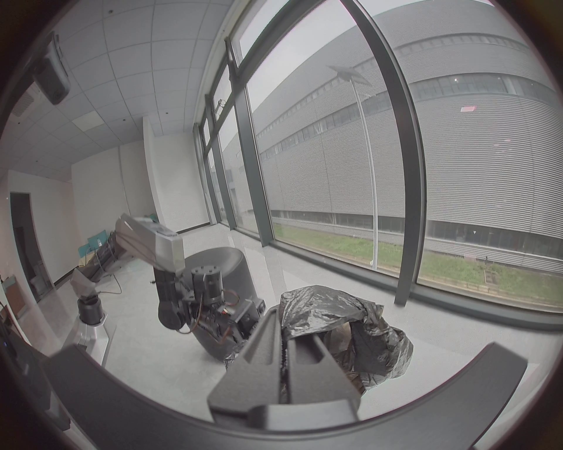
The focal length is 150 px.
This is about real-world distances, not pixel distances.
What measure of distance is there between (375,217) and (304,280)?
632 millimetres

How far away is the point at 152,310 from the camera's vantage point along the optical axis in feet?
2.728

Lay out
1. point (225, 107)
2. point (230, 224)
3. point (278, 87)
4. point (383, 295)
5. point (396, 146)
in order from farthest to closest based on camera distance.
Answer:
point (230, 224)
point (225, 107)
point (278, 87)
point (383, 295)
point (396, 146)

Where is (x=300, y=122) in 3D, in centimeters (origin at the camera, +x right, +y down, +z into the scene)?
(13.1, -71.7, 92.9)

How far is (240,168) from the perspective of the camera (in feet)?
6.470

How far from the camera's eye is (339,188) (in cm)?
87.2

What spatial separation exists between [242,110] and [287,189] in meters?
1.035

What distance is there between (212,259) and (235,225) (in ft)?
7.828

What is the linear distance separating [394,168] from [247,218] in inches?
80.16

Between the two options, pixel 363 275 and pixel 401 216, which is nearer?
pixel 401 216

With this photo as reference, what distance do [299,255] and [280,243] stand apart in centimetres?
36.4

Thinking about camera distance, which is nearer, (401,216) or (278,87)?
(401,216)

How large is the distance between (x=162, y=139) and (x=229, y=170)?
268.8 centimetres

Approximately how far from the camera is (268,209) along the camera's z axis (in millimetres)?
1677

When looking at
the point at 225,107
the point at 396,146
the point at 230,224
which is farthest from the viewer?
the point at 230,224

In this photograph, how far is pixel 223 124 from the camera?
2110 mm

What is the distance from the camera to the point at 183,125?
2978mm

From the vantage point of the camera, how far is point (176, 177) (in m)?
3.290

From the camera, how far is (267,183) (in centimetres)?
151.6

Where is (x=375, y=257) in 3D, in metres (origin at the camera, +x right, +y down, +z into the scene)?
(0.561, 0.193, 0.807)

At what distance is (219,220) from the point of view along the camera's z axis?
3.826 meters

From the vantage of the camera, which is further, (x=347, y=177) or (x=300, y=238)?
(x=300, y=238)

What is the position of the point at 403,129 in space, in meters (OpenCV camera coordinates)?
(0.452, -0.353, 0.408)
